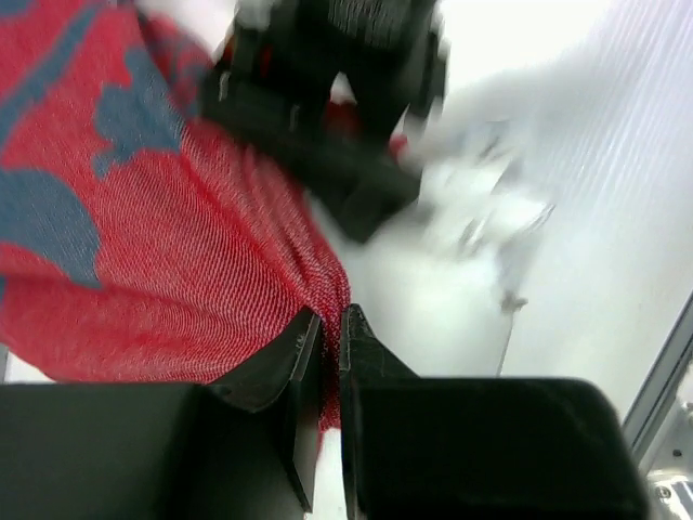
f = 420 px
Along the camera's viewing axis, point (521, 231) is 13 inches out.
Along the camera's viewing axis, point (628, 395) is 13 inches out.
Of the two, point (645, 141) and point (382, 301), the one nearest the camera is point (645, 141).
The distance between the lens and point (224, 80) is 7 inches.
Between point (224, 80) and point (628, 395), the distance is 14 inches.
Checking point (491, 125) against point (303, 378), the one with less depth is point (303, 378).
